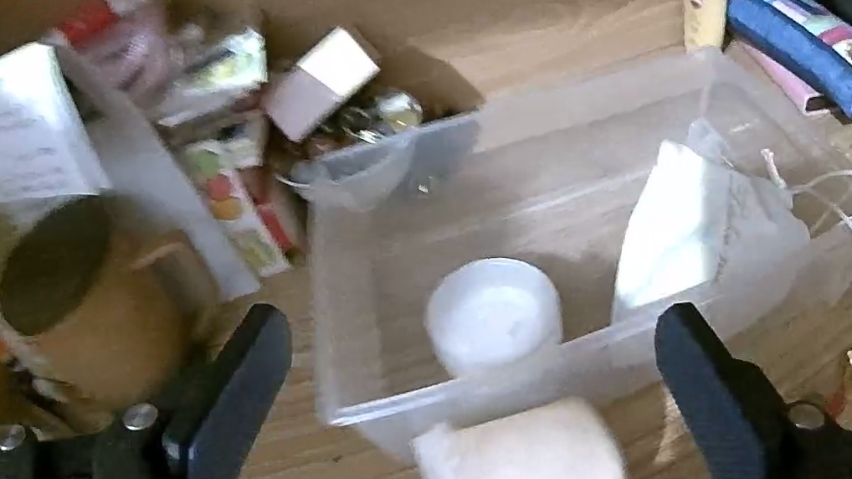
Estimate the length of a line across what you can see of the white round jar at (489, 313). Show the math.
Real span ≈ 6.5 cm
Edge pixels: (429, 336), (556, 289)
Span in the image = √((556 - 429)² + (336 - 289)²) = 135 px
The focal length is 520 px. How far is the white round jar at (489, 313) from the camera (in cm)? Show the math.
Distance from the camera = focal length × real span / span in the image = 520 × 6.5 / 135 = 25.0 cm
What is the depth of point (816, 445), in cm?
5.8
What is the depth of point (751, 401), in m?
0.072
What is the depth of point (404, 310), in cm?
28.9
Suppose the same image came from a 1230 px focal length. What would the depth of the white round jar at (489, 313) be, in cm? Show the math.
Distance from the camera = focal length × real span / span in the image = 1230 × 6.5 / 135 = 59.2 cm
